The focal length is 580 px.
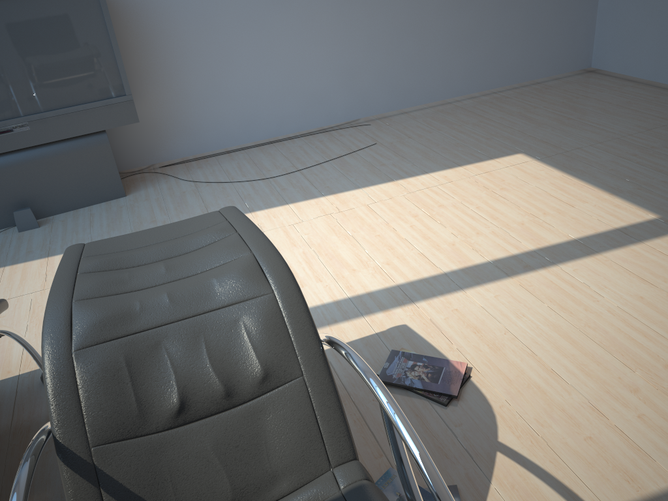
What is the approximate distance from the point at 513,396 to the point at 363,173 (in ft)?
7.69

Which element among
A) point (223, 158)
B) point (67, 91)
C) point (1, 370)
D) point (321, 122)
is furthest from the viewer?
point (321, 122)

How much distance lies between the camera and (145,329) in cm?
160

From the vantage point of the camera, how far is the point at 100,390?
1.47 m

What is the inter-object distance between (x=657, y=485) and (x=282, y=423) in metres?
1.16

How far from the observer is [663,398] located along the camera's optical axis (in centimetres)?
204

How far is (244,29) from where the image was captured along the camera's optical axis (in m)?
4.49

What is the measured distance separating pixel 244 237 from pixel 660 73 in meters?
4.77

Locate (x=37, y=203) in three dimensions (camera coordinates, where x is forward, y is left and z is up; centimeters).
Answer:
(400, 205, 32)

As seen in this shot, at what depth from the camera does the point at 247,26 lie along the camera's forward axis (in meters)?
4.49

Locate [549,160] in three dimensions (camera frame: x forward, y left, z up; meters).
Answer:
(3.98, -1.49, 0.62)

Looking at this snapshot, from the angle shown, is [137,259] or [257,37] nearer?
[137,259]

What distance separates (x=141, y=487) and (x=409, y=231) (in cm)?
222

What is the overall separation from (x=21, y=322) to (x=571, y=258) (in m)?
2.78

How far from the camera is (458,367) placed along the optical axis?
7.36ft

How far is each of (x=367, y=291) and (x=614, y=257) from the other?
4.04ft

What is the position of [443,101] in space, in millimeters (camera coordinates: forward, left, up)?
(5395, -1019, 1390)

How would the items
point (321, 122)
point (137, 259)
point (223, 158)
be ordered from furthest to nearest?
point (321, 122) → point (223, 158) → point (137, 259)

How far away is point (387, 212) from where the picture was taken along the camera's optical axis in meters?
3.55

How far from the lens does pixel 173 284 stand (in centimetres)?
174

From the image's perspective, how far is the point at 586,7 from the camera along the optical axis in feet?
18.1

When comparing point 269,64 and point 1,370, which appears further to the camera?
point 269,64
